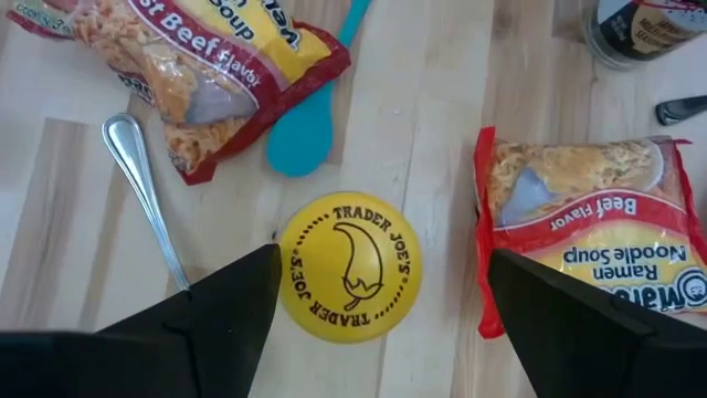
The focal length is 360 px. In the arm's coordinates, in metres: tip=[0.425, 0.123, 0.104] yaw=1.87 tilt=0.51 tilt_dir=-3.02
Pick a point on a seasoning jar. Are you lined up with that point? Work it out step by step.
Seasoning jar: pixel (350, 265)
Where the gripper would land: (384, 260)
Offset right in the image: about -0.011 m
Offset up in the image: about -0.001 m
Image right, in the arm's axes = (cos(yaw), sin(yaw)) = (cos(1.87), sin(1.87)) = (-0.295, 0.956)
Image up, in the arm's axes = (-sin(yaw), cos(yaw)) = (-0.956, -0.295)
Move = offset right * image right + offset up * image up = -0.011 * (-0.295, 0.956) + (-0.001) * (-0.956, -0.295) = (0.004, -0.010) m
New position = tip + move = (0.425, 0.123) + (0.004, -0.010) = (0.429, 0.113) m
Length of the move = sqrt(0.004^2 + (-0.010)^2) = 0.011 m
Lined up (within 0.02 m)? 0.011 < 0.02, so yes
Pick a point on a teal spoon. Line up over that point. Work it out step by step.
Teal spoon: pixel (309, 116)
Where the gripper would land: (384, 260)
Offset right in the image: about -0.028 m
Offset up in the image: about 0.084 m
Image right, in the arm's axes = (cos(yaw), sin(yaw)) = (cos(1.87), sin(1.87)) = (-0.295, 0.956)
Image up, in the arm's axes = (-sin(yaw), cos(yaw)) = (-0.956, -0.295)
Move = offset right * image right + offset up * image up = -0.028 * (-0.295, 0.956) + 0.084 * (-0.956, -0.295) = (-0.072, -0.052) m
New position = tip + move = (0.425, 0.123) + (-0.072, -0.052) = (0.353, 0.071) m
Length of the move = sqrt((-0.072)^2 + (-0.052)^2) = 0.089 m
Lined up to begin with (within 0.02 m)? 0.089 >= 0.02, so no
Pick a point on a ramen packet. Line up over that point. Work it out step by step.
Ramen packet: pixel (588, 216)
Where the gripper would land: (384, 260)
Offset right in the image: about 0.122 m
Offset up in the image: about 0.022 m
Image right, in the arm's axes = (cos(yaw), sin(yaw)) = (cos(1.87), sin(1.87)) = (-0.295, 0.956)
Image up, in the arm's axes = (-sin(yaw), cos(yaw)) = (-0.956, -0.295)
Move = offset right * image right + offset up * image up = 0.122 * (-0.295, 0.956) + 0.022 * (-0.956, -0.295) = (-0.057, 0.110) m
New position = tip + move = (0.425, 0.123) + (-0.057, 0.110) = (0.368, 0.233) m
Length of the move = sqrt((-0.057)^2 + 0.110^2) = 0.124 m
Lined up to begin with (within 0.02 m)? 0.124 >= 0.02, so no
